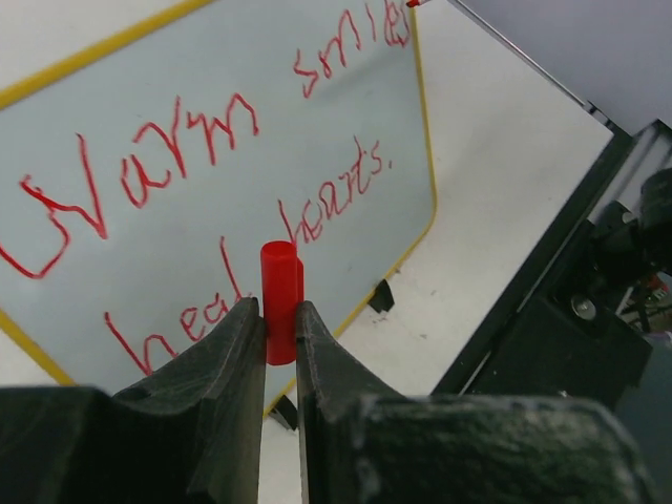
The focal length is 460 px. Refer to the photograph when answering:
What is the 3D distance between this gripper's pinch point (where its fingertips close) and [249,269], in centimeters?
15.6

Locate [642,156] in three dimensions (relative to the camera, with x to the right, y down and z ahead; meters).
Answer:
(0.436, -0.136, 0.690)

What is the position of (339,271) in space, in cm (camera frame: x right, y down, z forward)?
(0.2, 1.6, 37.7)

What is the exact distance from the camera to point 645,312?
0.560 meters

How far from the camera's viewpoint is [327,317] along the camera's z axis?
38.2cm

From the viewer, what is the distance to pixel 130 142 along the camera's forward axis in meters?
0.216

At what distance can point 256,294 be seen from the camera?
31.1cm

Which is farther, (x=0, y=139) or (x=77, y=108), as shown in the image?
(x=77, y=108)

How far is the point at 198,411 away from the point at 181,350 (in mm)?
232

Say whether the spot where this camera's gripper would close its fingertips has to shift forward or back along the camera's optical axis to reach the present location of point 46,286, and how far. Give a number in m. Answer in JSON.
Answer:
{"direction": "forward", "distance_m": 0.055}

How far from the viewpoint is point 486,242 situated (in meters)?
0.530

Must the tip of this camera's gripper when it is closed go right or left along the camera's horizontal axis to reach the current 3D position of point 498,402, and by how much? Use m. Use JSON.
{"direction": "right", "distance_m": 0.031}

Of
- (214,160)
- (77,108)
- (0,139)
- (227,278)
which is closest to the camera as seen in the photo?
(0,139)

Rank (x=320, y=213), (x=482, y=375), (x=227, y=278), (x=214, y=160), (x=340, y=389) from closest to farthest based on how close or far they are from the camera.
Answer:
(x=340, y=389), (x=214, y=160), (x=227, y=278), (x=320, y=213), (x=482, y=375)

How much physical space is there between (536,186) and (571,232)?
7.1cm

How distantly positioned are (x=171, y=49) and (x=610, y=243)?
50.1 centimetres

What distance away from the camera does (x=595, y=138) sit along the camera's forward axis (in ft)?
2.218

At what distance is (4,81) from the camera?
0.425 metres

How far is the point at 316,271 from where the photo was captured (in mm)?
354

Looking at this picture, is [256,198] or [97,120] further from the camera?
[256,198]

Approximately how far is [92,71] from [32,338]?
12.8cm

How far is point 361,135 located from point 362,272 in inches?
4.69

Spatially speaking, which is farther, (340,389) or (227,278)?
(227,278)

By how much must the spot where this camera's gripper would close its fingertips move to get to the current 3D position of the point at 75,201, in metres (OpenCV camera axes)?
(-0.104, -0.043, 0.055)

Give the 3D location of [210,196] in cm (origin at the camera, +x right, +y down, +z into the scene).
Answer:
(-7.4, -3.2, 26.1)

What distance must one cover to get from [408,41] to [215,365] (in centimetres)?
34.3

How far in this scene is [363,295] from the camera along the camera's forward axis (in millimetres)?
417
